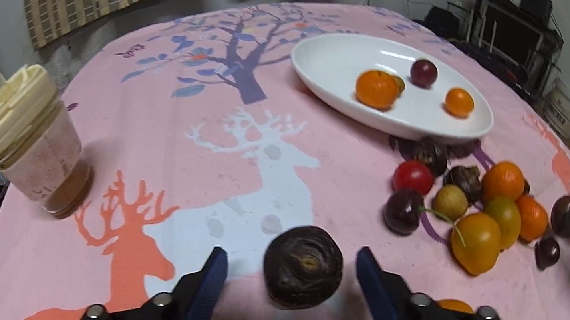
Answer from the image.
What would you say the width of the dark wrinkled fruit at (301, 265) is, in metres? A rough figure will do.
0.04 m
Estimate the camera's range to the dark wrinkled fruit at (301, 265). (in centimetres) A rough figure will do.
12 cm
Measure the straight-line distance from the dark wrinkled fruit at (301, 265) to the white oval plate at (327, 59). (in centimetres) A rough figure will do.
28 cm
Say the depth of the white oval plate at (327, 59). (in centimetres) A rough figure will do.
30 cm
